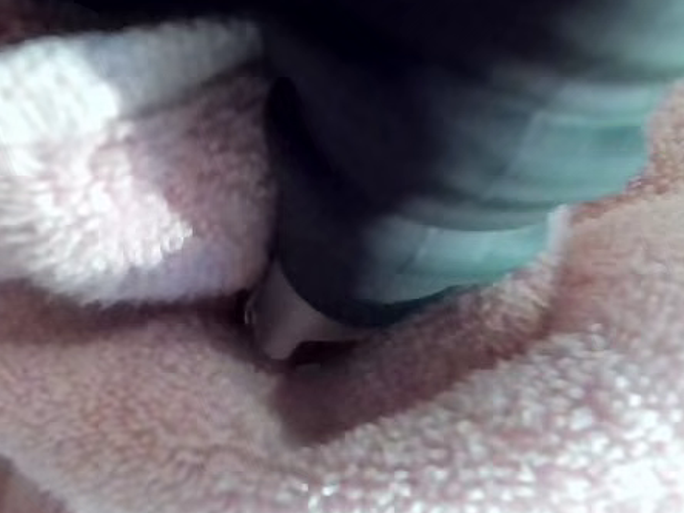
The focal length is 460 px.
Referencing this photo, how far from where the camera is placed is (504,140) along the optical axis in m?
0.06

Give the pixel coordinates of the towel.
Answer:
[496,433]

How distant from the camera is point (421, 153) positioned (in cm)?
6.4

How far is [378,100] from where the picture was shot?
0.07 metres

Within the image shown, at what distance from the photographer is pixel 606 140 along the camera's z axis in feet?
0.22

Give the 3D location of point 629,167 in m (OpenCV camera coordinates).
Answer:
(0.042, -0.013, 0.071)

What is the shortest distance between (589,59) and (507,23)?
0.034 ft

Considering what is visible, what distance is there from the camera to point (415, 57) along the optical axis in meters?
0.06

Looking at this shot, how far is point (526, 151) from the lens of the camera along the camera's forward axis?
64 mm

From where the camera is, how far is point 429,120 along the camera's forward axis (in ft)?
0.20

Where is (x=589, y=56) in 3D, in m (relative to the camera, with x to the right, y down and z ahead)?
(0.028, -0.023, 0.055)

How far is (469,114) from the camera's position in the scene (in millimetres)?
61
